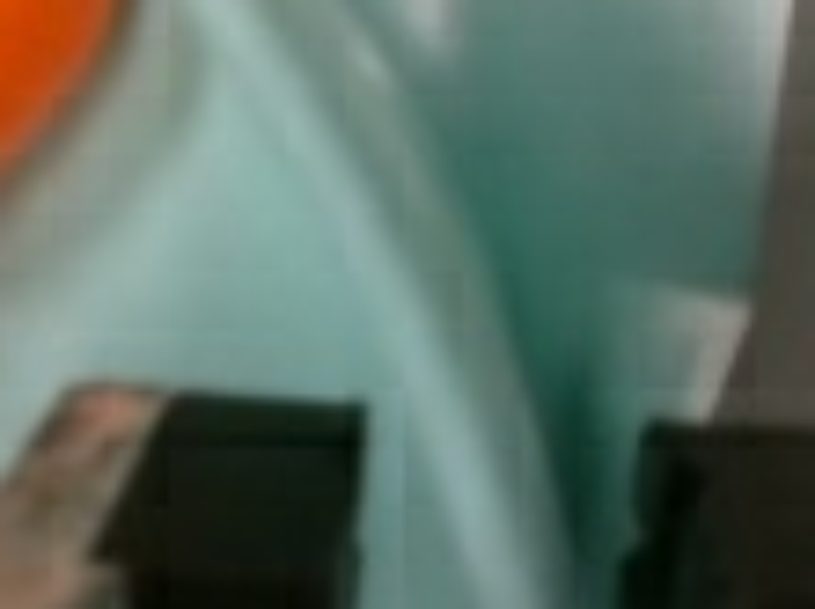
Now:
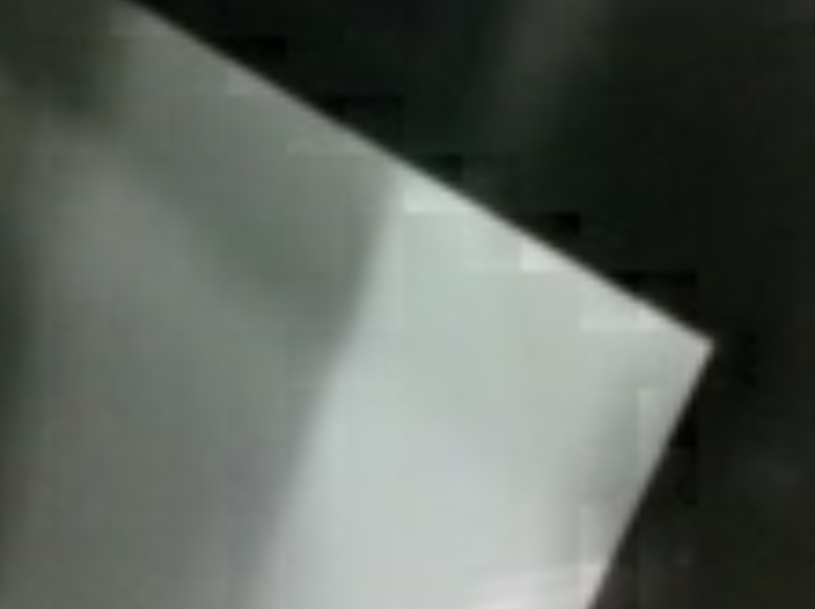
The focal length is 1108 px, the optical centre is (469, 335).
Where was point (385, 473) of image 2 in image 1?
out of view
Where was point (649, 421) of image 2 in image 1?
out of view
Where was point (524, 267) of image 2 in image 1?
out of view
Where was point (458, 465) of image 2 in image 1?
out of view
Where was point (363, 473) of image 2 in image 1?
out of view
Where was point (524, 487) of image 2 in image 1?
out of view
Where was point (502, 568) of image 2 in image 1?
out of view
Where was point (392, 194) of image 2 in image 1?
out of view
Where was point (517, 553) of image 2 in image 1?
out of view
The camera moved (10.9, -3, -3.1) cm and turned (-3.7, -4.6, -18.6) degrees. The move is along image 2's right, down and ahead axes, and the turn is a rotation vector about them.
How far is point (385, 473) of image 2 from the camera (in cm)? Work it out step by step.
In image 1: out of view, so can't triangulate
Depth by eye: about 15.4 cm
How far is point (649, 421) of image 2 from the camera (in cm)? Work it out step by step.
In image 1: out of view, so can't triangulate
Depth by eye: about 13.0 cm
